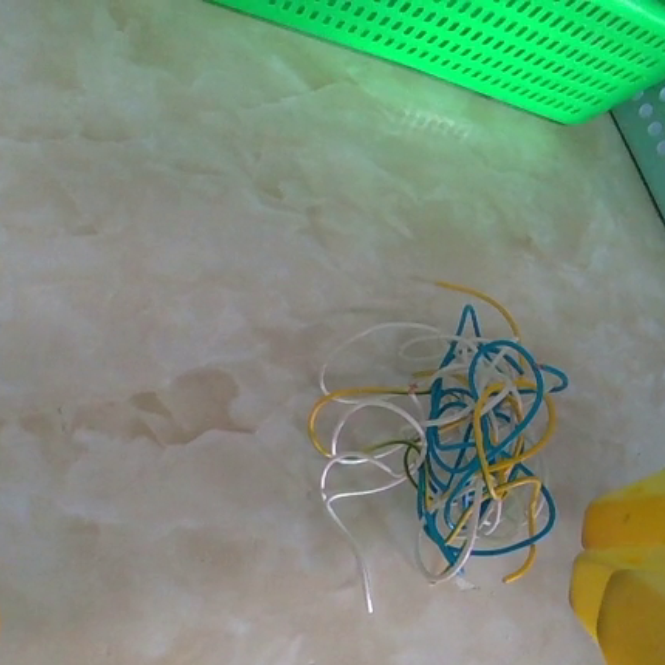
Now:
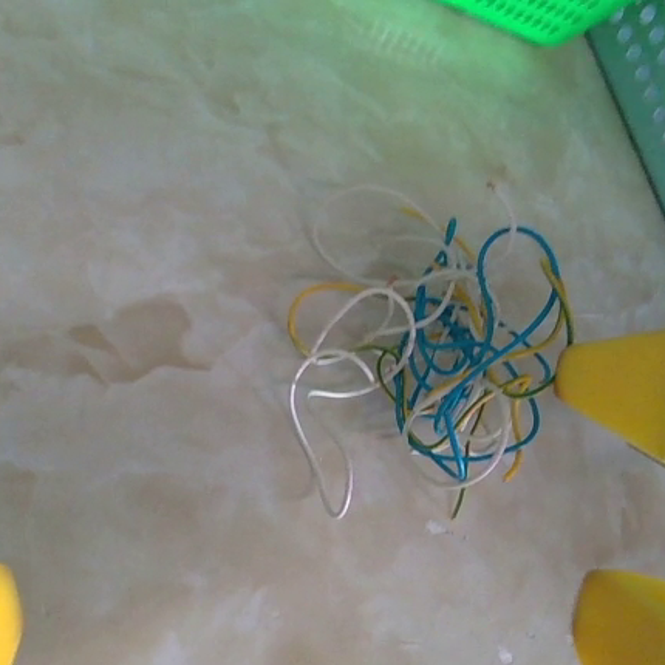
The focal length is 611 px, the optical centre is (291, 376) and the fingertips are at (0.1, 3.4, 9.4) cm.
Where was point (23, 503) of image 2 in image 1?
[89, 551]
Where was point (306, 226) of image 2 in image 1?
[342, 300]
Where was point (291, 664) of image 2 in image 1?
out of view
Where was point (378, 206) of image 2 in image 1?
[409, 279]
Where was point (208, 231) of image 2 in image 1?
[254, 306]
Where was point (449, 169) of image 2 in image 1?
[476, 242]
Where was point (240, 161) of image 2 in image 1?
[283, 242]
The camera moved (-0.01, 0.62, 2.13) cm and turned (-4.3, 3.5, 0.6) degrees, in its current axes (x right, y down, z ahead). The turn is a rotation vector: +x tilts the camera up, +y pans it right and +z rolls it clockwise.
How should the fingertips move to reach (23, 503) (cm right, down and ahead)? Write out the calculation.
Match in image 1: (89, 551)
Lens distortion: small
Corrected for the turn = (89, 551) rotated by (4.3, -3.5, -0.6) degrees = (53, 508)
Shift in x = 53 - 23 = 30 px
Pixels from centre = 53 - 291 = -238 px
Depth = (focal length × move right - pixels from centre × move ahead) / shift = (611 × (-0.01) - (-238) × 2.13) / 30 = (-6.11 - (-506.94)) / 30 = 500.83 / 30 = 16.7 cm
Right of the camera = (x - centre x) × depth / focal length = (23 - 291) × 16.7 / 611 = -7.3 cm
Down from the camera = (y - centre y) × depth / focal length = (503 - 376) × 16.7 / 611 = 3.5 cm
From the fingertips = (right, down, depth) - fingertips = (-7.3, 3.5, 16.7) - (0.1, 3.4, 9.4) = (-7.4, 0.1, 7.3) cm
Would closing now pinch that exact spot? no
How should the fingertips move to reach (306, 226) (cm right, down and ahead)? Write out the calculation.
Match in image 1: (342, 300)
Lens distortion: small
Corrected for the turn = (342, 300) rotated by (4.3, -3.5, -0.6) degrees = (304, 253)
Shift in y = 253 - 226 = 27 px
Pixels from centre = 253 - 376 = -123 px
Depth = (focal length × move down - pixels from centre × move ahead) / shift = (611 × 0.62 - (-123) × 2.13) / 27 = (378.82 - (-261.99)) / 27 = 640.81 / 27 = 23.7 cm
Right of the camera = (x - centre x) × depth / focal length = (306 - 291) × 23.7 / 611 = 0.6 cm
Down from the camera = (y - centre y) × depth / focal length = (226 - 376) × 23.7 / 611 = -5.8 cm
From the fingertips = (right, down, depth) - fingertips = (0.6, -5.8, 23.7) - (0.1, 3.4, 9.4) = (0.5, -9.2, 14.3) cm
Would closing now pinch that exact spot? no
